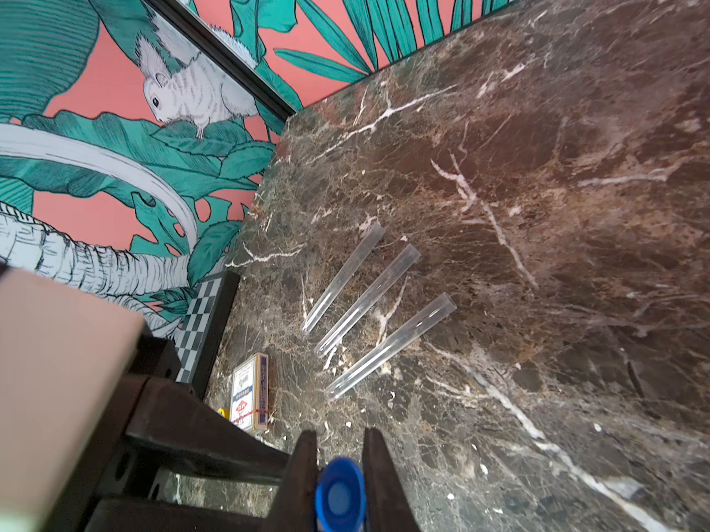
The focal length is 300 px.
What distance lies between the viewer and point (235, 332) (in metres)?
0.479

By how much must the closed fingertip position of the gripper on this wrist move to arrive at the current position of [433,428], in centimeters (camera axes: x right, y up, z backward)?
(6.2, -5.8, -12.6)

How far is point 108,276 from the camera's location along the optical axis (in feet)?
1.732

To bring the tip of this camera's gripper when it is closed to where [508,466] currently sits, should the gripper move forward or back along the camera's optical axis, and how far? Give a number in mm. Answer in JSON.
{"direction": "forward", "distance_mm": 91}

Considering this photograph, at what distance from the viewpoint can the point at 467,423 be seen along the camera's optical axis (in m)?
0.207

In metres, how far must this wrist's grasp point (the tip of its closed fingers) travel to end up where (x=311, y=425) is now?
0.228

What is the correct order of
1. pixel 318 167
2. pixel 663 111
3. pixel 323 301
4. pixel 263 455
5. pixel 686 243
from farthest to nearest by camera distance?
pixel 318 167 > pixel 323 301 > pixel 663 111 > pixel 686 243 > pixel 263 455

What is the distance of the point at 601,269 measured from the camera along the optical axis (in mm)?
193

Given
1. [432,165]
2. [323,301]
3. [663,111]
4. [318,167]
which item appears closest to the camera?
[663,111]

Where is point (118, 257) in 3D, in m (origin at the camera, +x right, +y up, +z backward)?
(-0.450, 0.015, -0.535)

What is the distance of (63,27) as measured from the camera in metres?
0.455

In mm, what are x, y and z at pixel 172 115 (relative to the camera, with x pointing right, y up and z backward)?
(-360, 276, -569)

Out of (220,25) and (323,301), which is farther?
(220,25)

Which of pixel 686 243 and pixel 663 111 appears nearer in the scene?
pixel 686 243

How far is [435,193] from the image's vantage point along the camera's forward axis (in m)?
0.303

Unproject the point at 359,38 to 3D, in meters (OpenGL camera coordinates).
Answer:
(0.004, 0.329, -0.473)

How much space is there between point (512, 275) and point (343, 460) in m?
0.193

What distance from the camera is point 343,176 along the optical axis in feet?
1.411

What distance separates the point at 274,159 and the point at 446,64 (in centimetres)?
39.5

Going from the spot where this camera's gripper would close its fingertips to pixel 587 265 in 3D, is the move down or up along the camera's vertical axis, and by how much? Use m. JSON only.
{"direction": "up", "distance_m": 0.053}

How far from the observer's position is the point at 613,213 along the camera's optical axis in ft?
0.658

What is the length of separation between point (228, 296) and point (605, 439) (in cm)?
50.8

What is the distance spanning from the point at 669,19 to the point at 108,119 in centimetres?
71.2

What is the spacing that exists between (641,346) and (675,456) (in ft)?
0.157

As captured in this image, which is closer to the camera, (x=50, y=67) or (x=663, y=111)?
(x=663, y=111)

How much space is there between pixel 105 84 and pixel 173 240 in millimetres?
270

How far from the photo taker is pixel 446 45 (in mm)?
380
